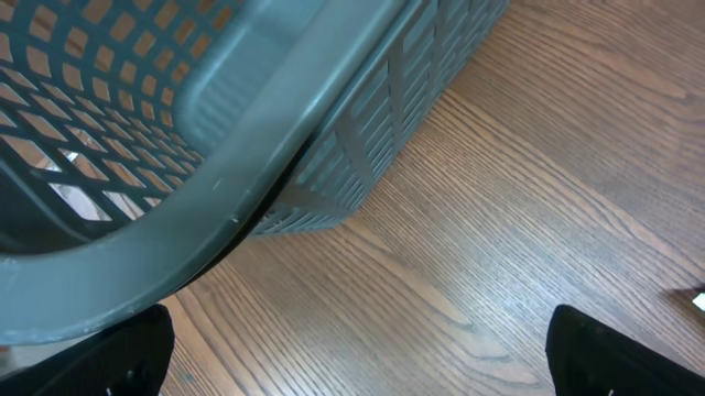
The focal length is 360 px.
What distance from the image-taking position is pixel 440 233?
33.7 cm

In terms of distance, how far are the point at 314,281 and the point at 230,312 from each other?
0.308 feet

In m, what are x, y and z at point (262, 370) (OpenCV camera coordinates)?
(-0.088, 0.166, 0.345)

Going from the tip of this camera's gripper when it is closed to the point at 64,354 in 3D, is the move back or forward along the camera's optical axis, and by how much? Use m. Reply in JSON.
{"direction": "back", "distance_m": 0.029}

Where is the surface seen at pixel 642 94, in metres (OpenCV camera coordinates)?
(0.266, -0.097, 0.325)

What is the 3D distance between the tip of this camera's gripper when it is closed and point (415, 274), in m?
0.249

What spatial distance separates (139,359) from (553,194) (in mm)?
338

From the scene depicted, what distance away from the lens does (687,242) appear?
0.297m

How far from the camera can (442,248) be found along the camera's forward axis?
1.096 feet

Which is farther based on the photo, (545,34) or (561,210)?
(545,34)

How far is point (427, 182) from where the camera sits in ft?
1.142

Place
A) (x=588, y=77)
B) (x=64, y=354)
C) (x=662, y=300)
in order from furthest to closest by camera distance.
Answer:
(x=588, y=77) → (x=662, y=300) → (x=64, y=354)

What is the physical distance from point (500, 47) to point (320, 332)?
334mm

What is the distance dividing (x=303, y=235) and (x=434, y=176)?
143 millimetres

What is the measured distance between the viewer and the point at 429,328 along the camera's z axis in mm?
323

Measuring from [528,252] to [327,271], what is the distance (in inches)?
7.32

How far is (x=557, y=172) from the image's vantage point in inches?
12.88

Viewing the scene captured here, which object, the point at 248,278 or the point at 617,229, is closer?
the point at 617,229

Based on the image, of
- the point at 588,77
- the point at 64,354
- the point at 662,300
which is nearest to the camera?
the point at 64,354

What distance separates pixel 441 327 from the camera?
0.322m

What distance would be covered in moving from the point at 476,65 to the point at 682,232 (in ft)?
0.763

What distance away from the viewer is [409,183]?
35.1 centimetres

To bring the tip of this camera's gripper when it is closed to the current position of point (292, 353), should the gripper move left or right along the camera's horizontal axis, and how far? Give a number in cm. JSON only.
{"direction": "left", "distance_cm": 5.8}

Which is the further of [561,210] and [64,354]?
[561,210]

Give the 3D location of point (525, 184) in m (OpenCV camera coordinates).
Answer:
(0.159, -0.014, 0.330)

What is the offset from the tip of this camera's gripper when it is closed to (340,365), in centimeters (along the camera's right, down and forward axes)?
(-1.1, 12.1, 23.7)

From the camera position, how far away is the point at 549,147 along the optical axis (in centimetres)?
33.2
